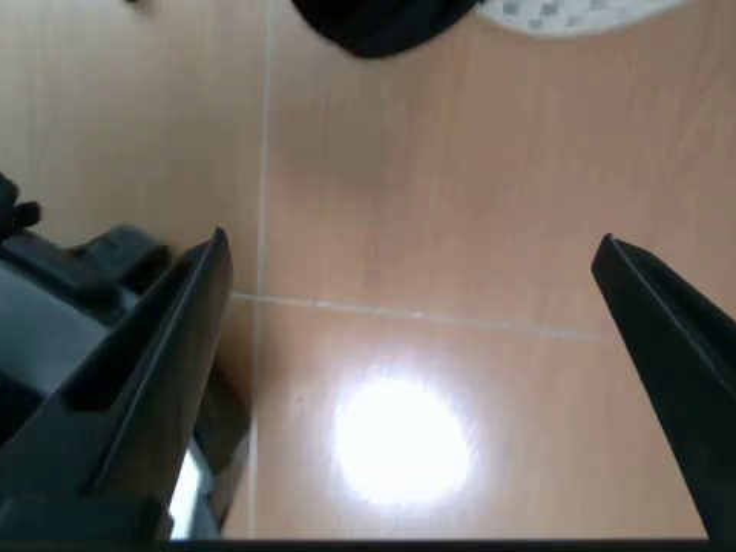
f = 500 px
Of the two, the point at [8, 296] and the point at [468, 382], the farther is the point at [468, 382].
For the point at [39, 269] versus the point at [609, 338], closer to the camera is the point at [39, 269].
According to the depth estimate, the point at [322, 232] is 64cm from the camera.
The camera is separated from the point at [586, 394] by 65cm.
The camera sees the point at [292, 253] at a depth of 65cm.
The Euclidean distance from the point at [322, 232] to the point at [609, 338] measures 39cm.
